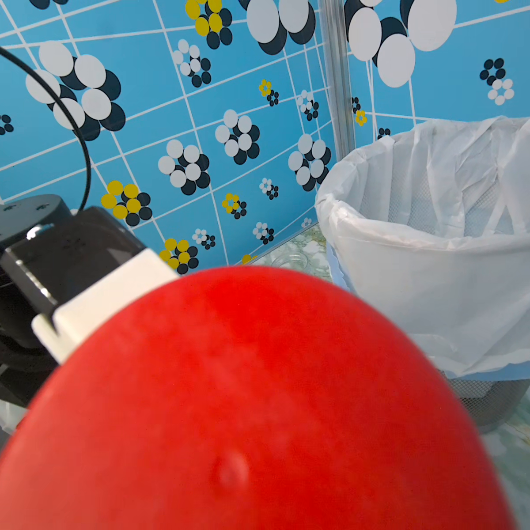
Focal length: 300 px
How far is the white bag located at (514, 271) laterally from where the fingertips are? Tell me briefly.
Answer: For the white bag: 17 cm right.
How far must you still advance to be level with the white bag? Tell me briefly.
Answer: The white bag: 11 cm.
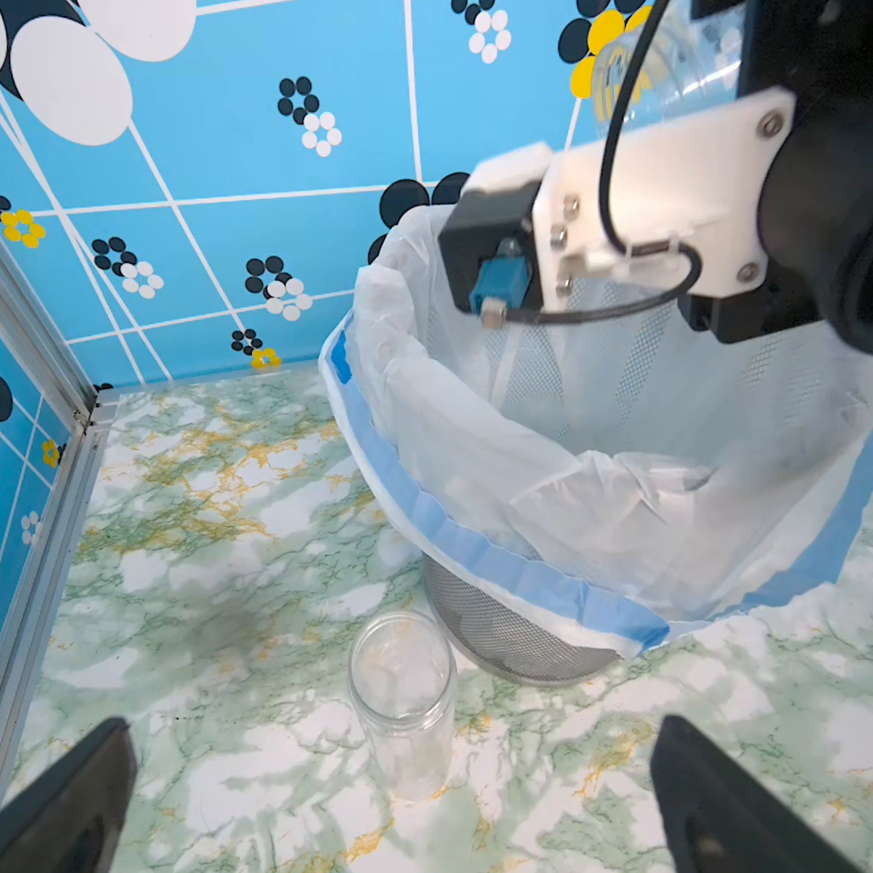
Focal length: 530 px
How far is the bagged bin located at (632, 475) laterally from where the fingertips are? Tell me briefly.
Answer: For the bagged bin: 9 cm right.
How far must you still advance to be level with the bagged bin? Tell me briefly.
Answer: The bagged bin: 11 cm.
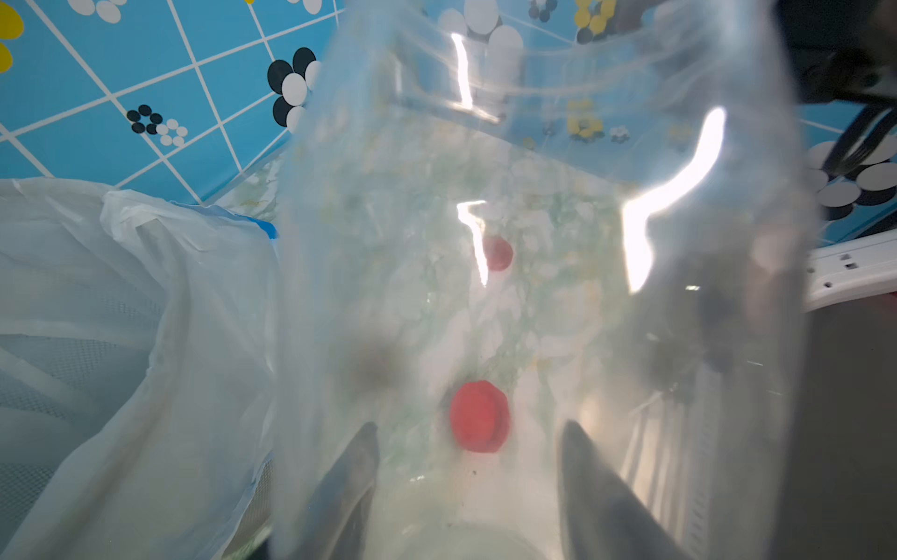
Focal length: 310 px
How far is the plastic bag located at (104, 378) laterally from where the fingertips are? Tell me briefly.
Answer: For the plastic bag located at (104, 378): 34 cm left.
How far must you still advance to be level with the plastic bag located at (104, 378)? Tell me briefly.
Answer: The plastic bag located at (104, 378): 16 cm.
